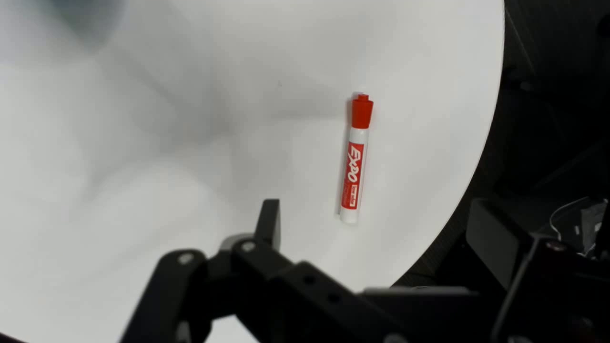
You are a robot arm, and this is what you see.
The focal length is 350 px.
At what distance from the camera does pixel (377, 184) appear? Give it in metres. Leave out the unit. 0.343
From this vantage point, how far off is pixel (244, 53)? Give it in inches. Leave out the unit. 11.2
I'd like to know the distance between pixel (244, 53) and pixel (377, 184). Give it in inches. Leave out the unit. 6.8
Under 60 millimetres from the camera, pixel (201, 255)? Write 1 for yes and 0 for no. 0
